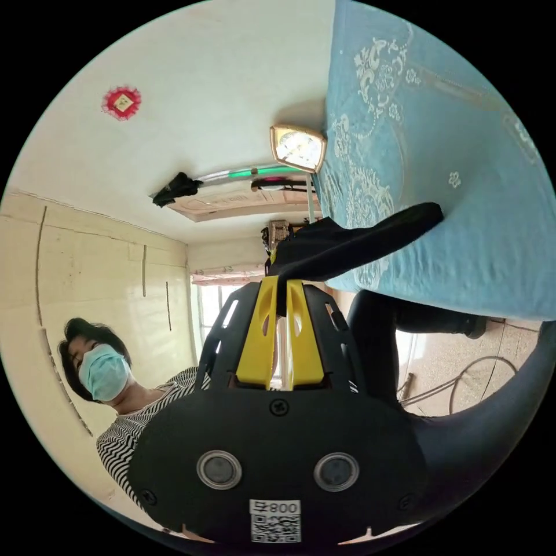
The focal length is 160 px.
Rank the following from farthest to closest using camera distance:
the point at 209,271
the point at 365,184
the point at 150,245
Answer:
the point at 209,271, the point at 150,245, the point at 365,184

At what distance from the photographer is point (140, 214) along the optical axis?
1966 mm

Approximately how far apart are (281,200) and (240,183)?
84.8cm

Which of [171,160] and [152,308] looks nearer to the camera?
[171,160]

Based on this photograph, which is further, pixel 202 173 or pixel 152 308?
pixel 152 308

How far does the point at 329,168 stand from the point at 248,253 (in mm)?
3120

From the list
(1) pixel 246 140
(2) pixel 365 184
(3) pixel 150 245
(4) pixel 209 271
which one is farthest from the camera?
(4) pixel 209 271

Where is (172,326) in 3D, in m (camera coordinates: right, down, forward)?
(-2.684, 1.080, 3.432)

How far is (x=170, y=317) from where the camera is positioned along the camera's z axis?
340.8 centimetres

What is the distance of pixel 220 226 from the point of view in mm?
3072

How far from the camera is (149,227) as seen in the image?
256.5cm

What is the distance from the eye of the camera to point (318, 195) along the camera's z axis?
128.9cm

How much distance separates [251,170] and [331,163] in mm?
912

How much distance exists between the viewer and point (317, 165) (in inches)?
43.80

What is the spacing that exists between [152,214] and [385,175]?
3.11m

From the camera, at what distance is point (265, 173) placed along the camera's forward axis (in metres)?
1.39

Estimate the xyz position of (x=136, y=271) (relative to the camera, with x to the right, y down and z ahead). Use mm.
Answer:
(-2892, -217, 2499)

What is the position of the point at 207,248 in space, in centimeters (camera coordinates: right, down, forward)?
(-193.7, -91.0, 398.2)

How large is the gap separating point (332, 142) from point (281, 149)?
0.50m

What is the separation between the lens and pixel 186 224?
9.214 feet

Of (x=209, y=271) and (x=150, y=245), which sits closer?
(x=150, y=245)

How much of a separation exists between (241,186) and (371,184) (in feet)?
5.26

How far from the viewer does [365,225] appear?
54.4cm
